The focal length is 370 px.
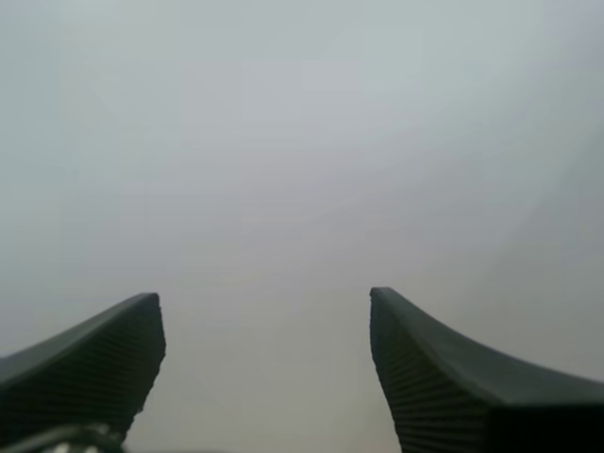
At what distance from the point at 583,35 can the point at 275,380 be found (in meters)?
0.599

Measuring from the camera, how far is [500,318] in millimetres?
490

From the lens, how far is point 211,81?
1.566 feet

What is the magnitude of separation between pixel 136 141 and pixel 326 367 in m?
0.392

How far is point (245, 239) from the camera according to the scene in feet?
1.597

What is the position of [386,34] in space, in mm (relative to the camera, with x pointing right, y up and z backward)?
(102, 239, -468)

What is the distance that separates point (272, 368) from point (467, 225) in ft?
1.058

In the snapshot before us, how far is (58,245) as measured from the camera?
48.9 cm

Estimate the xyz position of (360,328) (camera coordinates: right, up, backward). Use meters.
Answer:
(0.071, -0.144, -0.491)

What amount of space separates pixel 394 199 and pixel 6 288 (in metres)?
0.533

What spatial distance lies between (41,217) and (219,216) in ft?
0.782

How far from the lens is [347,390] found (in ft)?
1.618

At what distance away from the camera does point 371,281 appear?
0.488 metres

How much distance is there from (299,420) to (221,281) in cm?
21.5

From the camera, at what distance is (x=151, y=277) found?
19.25 inches

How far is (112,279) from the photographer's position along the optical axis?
1.607ft

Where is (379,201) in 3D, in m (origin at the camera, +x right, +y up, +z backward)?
(0.096, 0.025, -0.482)

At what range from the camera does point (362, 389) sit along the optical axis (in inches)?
19.41
